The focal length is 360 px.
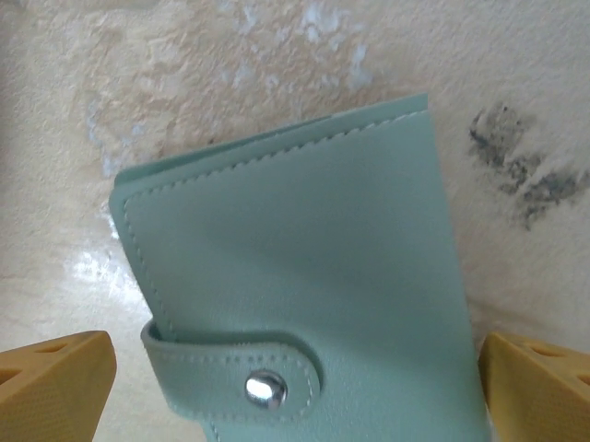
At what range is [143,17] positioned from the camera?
0.09 meters

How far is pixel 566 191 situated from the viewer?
0.08m

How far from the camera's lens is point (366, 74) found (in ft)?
0.27

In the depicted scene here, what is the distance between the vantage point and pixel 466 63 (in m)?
0.08

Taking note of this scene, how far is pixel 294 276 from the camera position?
0.07 m

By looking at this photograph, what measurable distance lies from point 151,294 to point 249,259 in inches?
0.88

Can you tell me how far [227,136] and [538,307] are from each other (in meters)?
0.09

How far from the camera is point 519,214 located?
0.09 m

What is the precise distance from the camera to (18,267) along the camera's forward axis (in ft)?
0.38

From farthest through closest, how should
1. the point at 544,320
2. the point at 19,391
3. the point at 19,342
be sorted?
the point at 19,342, the point at 544,320, the point at 19,391

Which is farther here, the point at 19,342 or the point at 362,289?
the point at 19,342

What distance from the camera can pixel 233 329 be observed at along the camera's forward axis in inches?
3.01

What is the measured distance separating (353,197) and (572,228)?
5.6 cm

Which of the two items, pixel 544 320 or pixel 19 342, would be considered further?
pixel 19 342

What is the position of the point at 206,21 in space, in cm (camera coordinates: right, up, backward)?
(-2.1, 4.7, -8.6)

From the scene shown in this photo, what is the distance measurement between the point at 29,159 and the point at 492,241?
5.05 inches

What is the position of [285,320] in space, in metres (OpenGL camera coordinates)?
(-0.002, -0.021, -0.076)
